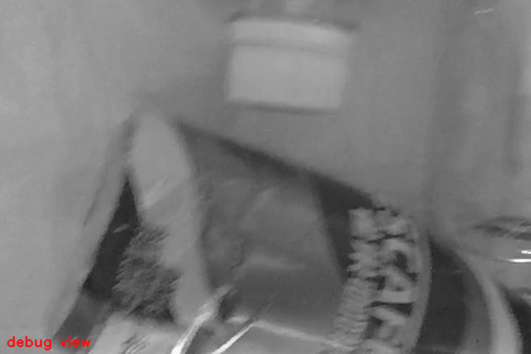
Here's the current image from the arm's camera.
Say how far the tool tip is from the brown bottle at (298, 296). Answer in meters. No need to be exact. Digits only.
0.02
